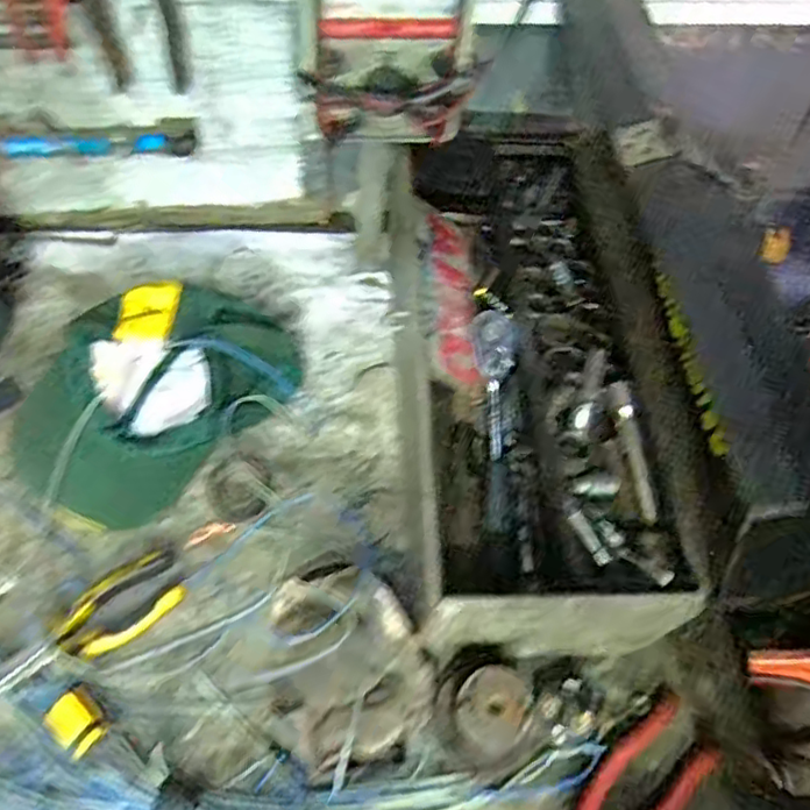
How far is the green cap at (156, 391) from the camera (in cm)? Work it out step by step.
Edges: (36, 494), (249, 305)
Actual size ≈ 26.5 cm
Size in pixels = √((249 − 36)² + (494 − 305)²) = 285 px
Focal length ≈ 710 px
Depth = focal length × actual size / size in pixels = 710 × 26.5 / 285 = 66.0 cm
